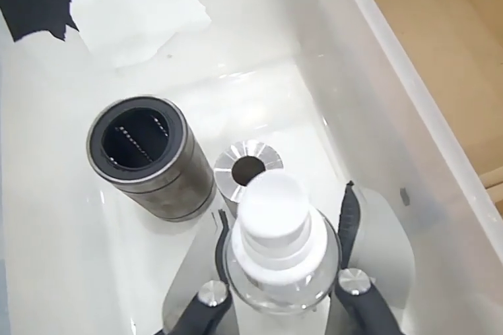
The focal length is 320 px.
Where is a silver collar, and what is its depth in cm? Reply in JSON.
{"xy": [247, 167], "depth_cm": 17.6}
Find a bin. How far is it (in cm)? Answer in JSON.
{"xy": [411, 94], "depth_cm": 13.2}
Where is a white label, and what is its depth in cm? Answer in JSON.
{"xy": [138, 17], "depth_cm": 18.3}
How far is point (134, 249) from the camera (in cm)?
20.7
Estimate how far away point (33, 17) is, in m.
0.161
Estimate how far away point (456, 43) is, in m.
0.255
